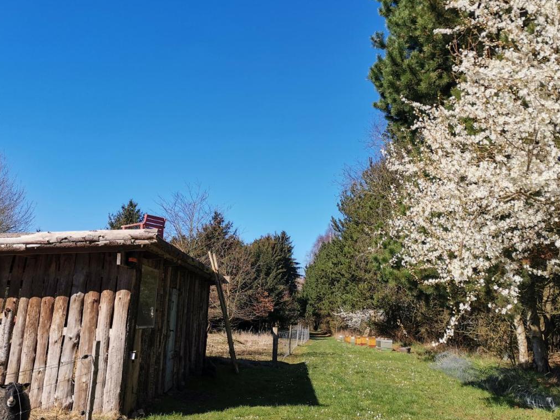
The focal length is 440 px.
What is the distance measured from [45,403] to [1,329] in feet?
4.55

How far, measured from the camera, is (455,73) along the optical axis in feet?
30.7

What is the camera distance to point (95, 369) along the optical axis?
20.2 ft

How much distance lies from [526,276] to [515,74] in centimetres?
441

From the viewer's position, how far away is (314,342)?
28810mm

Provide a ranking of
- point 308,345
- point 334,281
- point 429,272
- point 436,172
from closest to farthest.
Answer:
point 436,172 → point 429,272 → point 308,345 → point 334,281

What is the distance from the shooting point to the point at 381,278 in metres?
14.6

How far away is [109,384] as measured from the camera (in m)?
6.83

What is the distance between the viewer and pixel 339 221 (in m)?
37.6

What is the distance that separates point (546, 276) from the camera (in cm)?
676

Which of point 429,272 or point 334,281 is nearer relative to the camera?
point 429,272

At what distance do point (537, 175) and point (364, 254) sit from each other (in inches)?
735

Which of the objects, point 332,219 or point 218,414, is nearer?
point 218,414

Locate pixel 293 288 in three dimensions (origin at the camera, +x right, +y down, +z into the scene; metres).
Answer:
(1.33, 7.76, 43.61)

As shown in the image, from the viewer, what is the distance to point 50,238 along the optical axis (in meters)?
6.80

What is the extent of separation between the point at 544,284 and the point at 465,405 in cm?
317

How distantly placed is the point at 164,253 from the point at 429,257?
5.40m

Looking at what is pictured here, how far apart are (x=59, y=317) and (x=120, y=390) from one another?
4.96ft

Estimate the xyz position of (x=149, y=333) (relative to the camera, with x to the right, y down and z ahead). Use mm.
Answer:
(-2373, 2239, 8055)

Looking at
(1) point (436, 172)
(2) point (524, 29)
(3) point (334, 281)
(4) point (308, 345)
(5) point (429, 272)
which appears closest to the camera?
(2) point (524, 29)

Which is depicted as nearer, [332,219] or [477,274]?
[477,274]

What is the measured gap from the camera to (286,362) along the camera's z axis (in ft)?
53.3

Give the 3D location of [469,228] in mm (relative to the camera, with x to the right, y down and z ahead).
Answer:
(3131, 310, 7246)
